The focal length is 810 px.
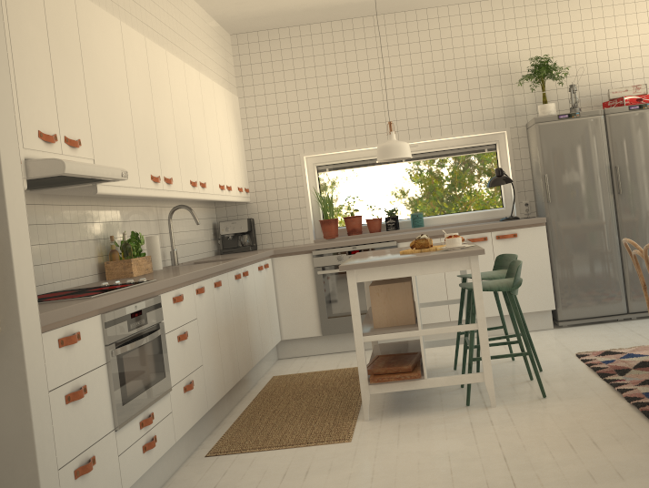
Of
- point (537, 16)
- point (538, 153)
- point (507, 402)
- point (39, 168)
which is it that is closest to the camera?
point (39, 168)

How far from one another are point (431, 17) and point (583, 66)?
1419mm

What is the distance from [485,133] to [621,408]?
3580mm

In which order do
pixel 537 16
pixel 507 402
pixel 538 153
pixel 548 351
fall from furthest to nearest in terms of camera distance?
pixel 537 16 → pixel 538 153 → pixel 548 351 → pixel 507 402

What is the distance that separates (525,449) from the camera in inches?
141

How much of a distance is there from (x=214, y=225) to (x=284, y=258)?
887mm

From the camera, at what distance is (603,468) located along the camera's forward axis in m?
3.20

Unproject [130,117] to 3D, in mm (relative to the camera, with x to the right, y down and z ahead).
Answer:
(-1044, -680, 4389)

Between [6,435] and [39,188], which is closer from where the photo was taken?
[6,435]

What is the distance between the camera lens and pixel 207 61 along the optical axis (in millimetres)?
6342

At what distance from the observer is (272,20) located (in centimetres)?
698

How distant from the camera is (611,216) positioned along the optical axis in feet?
21.4

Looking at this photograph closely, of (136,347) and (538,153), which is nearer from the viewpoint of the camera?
(136,347)

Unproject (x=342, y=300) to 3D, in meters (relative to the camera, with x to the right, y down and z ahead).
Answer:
(0.15, 0.47, 6.72)

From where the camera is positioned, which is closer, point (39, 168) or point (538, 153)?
point (39, 168)

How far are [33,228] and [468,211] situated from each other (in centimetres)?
438

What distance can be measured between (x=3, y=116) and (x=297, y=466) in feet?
6.95

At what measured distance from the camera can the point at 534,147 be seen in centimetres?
676

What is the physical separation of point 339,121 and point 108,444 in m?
4.66

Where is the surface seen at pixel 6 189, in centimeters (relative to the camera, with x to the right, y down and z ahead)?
(-93, -16, 242)

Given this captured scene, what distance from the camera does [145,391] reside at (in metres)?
3.48

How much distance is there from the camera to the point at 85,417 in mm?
2907

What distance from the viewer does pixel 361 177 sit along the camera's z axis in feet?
24.4
